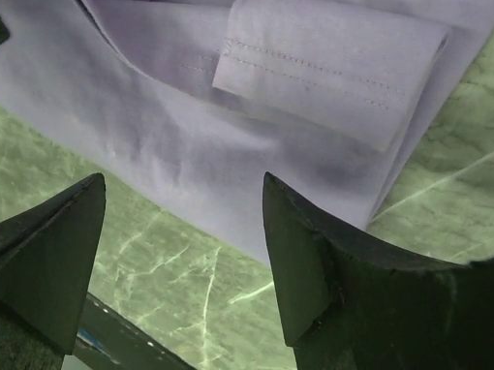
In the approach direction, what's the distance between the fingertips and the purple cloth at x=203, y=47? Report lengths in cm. roughly 6 centimetres
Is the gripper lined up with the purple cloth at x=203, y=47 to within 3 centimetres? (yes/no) yes
